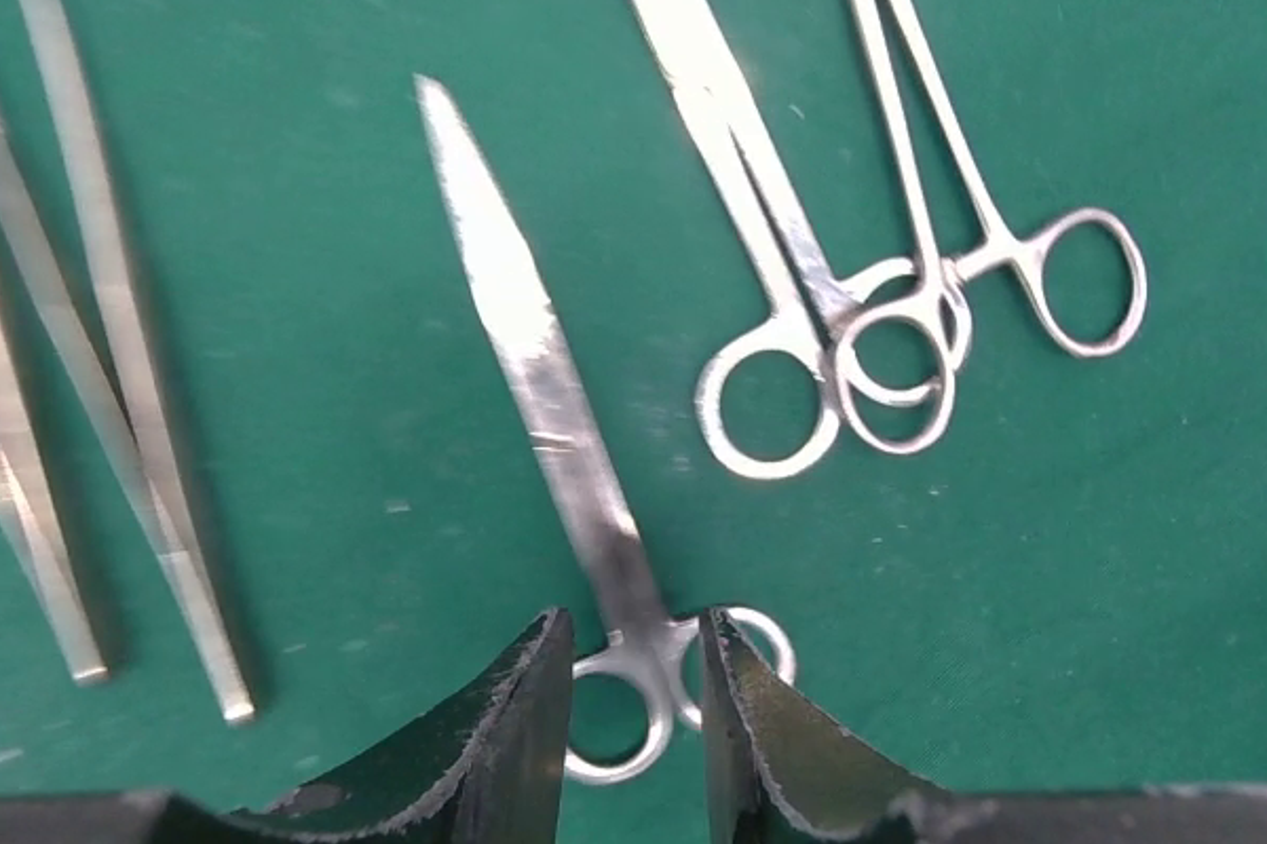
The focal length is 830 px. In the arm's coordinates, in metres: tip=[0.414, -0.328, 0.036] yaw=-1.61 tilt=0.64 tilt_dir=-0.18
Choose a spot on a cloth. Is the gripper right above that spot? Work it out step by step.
Cloth: at (1092, 604)
Spot straight below the gripper: (632, 593)
Error right in the image ≈ 0.099 m
Error up in the image ≈ -0.006 m
Image right, in the arm's axes = (cos(yaw), sin(yaw)) = (cos(-1.61), sin(-1.61)) = (-0.039, -0.999)
Image up, in the arm's axes = (-sin(yaw), cos(yaw)) = (0.999, -0.039)
Move = error right * image right + error up * image up = 0.099 * (-0.039, -0.999) + (-0.006) * (0.999, -0.039) = (-0.010, -0.099) m
Target = tip + move = (0.414, -0.328) + (-0.010, -0.099) = (0.404, -0.427) m
Distance to move = sqrt((-0.010)^2 + (-0.099)^2) = 0.100 m
Lined up (within 0.02 m)? 0.100 >= 0.02, so no
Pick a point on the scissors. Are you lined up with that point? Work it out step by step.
Scissors: at (547, 393)
Spot straight below the gripper: (632, 593)
Error right in the image ≈ -0.016 m
Error up in the image ≈ 0.038 m
Image right, in the arm's axes = (cos(yaw), sin(yaw)) = (cos(-1.61), sin(-1.61)) = (-0.039, -0.999)
Image up, in the arm's axes = (-sin(yaw), cos(yaw)) = (0.999, -0.039)
Move = error right * image right + error up * image up = -0.016 * (-0.039, -0.999) + 0.038 * (0.999, -0.039) = (0.039, 0.015) m
Target = tip + move = (0.414, -0.328) + (0.039, 0.015) = (0.453, -0.313) m
Distance to move = sqrt(0.039^2 + 0.015^2) = 0.042 m
Lined up (within 0.02 m)? 0.042 >= 0.02, so no
